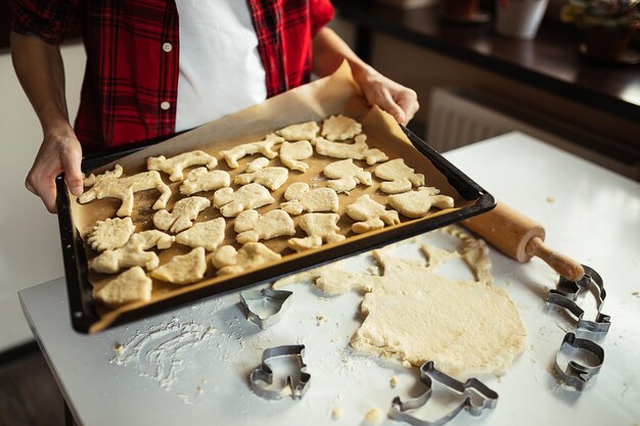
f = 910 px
In the comparison between the wooden rolling pin and the black baking tray at x=256, y=277, the closer to the camera is the black baking tray.
From the viewpoint of this photo, the animal-shaped cookie dough at x=124, y=188 is 922 mm away.
The picture puts the metal cookie cutter at x=572, y=294 at a depth of 913 mm.
A ruler laid along the animal-shaped cookie dough at x=124, y=188 would read about 87 mm.
Measured end to end, the black baking tray at x=256, y=277 is approximately 390 mm.
